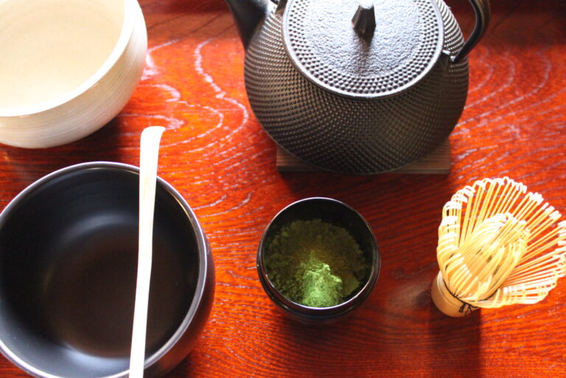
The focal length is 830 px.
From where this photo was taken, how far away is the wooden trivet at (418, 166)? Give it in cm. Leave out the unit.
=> 53.2
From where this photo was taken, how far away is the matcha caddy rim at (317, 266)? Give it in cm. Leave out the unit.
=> 48.8
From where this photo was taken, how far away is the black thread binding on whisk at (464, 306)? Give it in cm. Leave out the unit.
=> 48.4
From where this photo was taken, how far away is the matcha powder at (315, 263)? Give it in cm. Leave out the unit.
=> 49.0
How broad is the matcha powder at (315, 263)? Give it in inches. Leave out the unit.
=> 2.4
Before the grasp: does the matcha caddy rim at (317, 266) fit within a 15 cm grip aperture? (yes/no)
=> Yes
